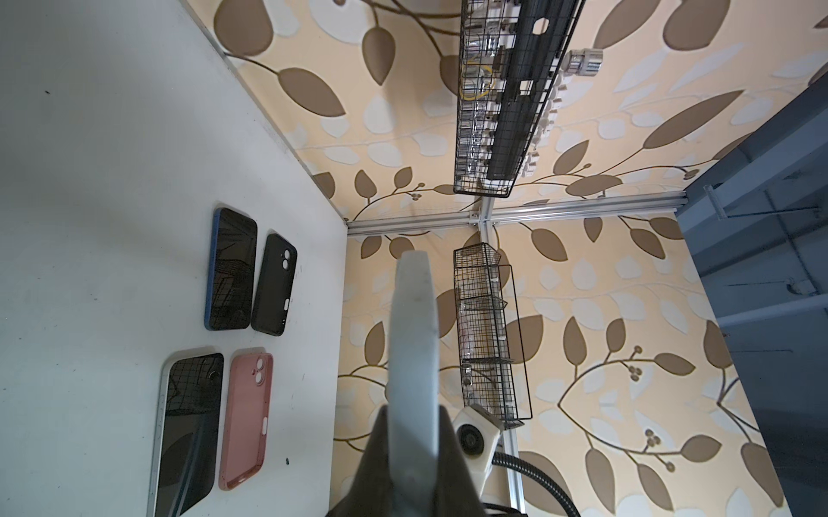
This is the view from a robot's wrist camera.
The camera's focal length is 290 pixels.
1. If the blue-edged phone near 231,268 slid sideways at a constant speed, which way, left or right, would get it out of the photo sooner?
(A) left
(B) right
A
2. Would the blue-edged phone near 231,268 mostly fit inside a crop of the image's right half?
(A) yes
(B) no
B
